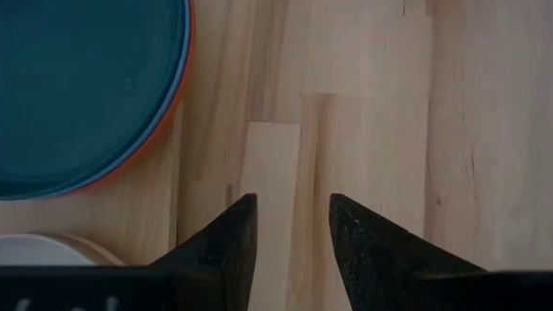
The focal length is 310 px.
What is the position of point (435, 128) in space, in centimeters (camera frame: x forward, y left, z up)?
(22.3, -11.5, 1.9)

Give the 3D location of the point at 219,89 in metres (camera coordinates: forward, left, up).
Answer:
(0.248, 0.046, 0.053)

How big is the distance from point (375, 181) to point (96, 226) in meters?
0.190

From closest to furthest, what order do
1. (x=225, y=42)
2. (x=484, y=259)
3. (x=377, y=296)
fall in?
(x=377, y=296) < (x=484, y=259) < (x=225, y=42)

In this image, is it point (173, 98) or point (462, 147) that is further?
point (462, 147)

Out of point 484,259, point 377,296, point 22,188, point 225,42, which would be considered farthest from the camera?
point 225,42

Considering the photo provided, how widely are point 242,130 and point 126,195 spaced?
0.312 ft

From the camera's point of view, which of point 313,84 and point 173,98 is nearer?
point 173,98

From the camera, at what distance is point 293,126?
0.776ft

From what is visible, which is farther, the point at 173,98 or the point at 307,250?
the point at 307,250

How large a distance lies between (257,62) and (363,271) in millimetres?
200

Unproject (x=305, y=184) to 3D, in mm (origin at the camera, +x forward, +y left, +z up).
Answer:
(230, -21, -22)

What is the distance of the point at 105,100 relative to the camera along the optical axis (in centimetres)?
17.9

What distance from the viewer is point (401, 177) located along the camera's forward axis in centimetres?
22.2

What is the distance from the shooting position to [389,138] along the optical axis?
8.91 inches

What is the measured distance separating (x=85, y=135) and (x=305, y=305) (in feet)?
0.603

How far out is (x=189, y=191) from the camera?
0.791 feet

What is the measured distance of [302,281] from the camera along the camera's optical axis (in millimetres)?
223

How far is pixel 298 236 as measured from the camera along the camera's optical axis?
22.7 centimetres

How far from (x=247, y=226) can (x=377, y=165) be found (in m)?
0.166

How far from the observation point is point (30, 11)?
0.198 m

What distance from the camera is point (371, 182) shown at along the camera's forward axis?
22.5 centimetres

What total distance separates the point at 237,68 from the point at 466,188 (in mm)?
192
